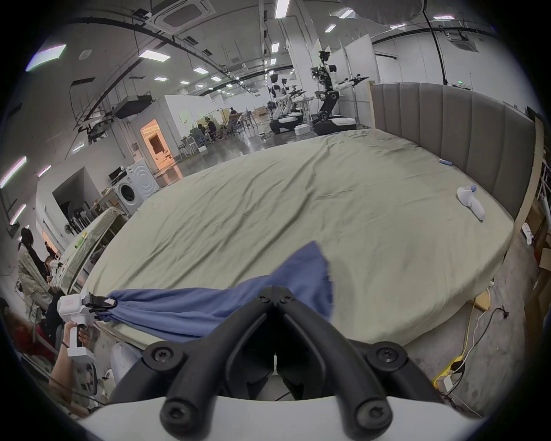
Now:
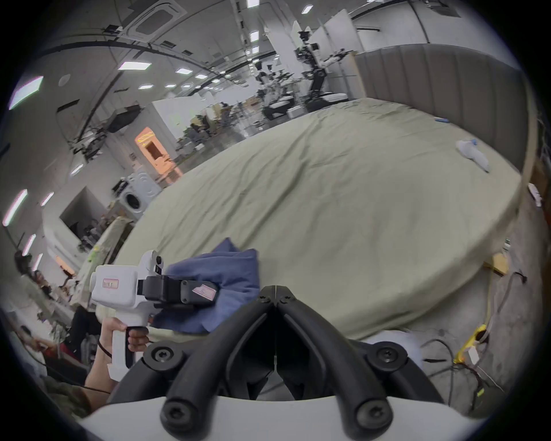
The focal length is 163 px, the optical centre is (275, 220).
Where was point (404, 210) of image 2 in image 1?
[398, 256]
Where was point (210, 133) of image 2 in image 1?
[215, 136]
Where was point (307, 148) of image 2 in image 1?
[314, 176]
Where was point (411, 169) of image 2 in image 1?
[410, 215]
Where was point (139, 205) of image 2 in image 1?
[133, 198]
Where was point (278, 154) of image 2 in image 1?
[284, 177]
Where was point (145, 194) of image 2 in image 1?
[141, 188]
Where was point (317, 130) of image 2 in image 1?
[324, 158]
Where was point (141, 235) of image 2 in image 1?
[135, 233]
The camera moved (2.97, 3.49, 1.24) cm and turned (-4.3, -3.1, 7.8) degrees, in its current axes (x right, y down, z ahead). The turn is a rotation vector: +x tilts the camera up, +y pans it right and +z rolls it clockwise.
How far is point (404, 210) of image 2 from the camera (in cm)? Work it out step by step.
Match in image 1: (398, 256)
Lens distortion: too large to triangulate
Depth by eye ≈ 22.8 cm
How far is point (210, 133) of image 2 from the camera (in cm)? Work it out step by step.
Match in image 1: (215, 136)
Lens distortion: too large to triangulate
Depth by eye ≈ 619.0 cm
